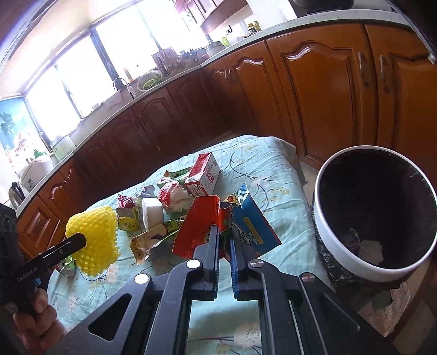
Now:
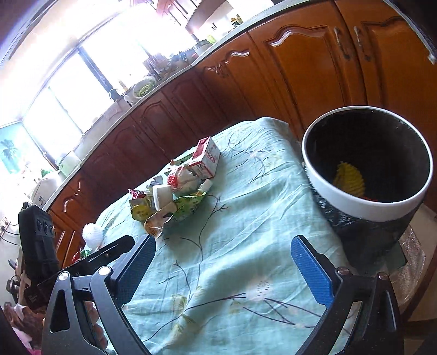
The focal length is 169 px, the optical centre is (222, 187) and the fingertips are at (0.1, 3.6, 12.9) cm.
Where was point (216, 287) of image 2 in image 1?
[204, 327]
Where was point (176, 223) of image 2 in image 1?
[164, 245]
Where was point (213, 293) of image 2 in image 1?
[199, 333]
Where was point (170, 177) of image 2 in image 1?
[163, 192]
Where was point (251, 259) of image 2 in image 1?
[245, 307]
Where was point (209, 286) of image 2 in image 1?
[197, 327]
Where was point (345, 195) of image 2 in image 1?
[353, 256]
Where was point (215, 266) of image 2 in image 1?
[205, 305]
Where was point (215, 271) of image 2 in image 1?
[204, 312]
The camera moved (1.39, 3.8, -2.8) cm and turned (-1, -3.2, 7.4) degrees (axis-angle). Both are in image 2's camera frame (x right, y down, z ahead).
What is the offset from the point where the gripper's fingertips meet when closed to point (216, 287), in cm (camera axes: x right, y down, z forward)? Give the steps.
Same point in image 1: (204, 327)
Lens distortion: too large to triangulate
Depth by eye ≈ 16.4 cm
Right of the camera ≈ -0.6 cm
Down from the camera ≈ 11.1 cm
From the fingertips = (right, down, depth) − fingertips = (-0.6, 11.1, 16.4) − (0.1, 3.6, 12.9) = (-0.7, 7.5, 3.5) cm
Would the fingertips close on that exact spot? no
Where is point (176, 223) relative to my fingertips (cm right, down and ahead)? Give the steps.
Same point in image 1: (164, 245)
Lens distortion: too large to triangulate
Depth by eye ≈ 29.1 cm
Right of the camera ≈ -8.2 cm
Down from the camera ≈ 6.5 cm
From the fingertips = (right, down, depth) − fingertips = (-8.2, 6.5, 29.1) − (0.1, 3.6, 12.9) = (-8.3, 2.9, 16.2) cm
Would the fingertips close on that exact spot? no
